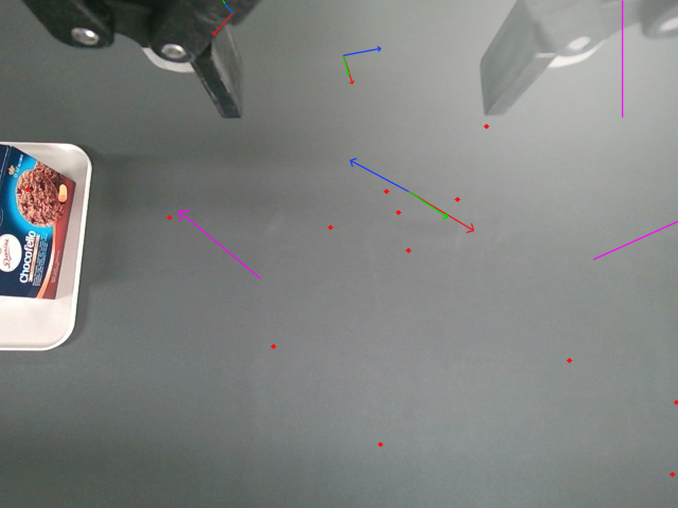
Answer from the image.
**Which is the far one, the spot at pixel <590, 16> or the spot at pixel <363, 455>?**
the spot at pixel <363, 455>

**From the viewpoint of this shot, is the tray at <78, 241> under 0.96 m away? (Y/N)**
Y

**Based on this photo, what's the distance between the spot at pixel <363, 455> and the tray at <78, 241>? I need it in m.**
0.452 m

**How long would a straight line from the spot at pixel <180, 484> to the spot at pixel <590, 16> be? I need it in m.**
0.577 m

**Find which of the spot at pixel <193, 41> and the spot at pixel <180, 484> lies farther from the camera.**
the spot at pixel <180, 484>

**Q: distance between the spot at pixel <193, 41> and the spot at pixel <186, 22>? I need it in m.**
0.008 m

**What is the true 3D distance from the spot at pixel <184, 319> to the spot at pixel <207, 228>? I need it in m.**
0.120 m

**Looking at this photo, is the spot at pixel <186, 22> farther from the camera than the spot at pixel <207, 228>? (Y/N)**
N

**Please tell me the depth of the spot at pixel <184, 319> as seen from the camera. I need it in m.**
0.520 m

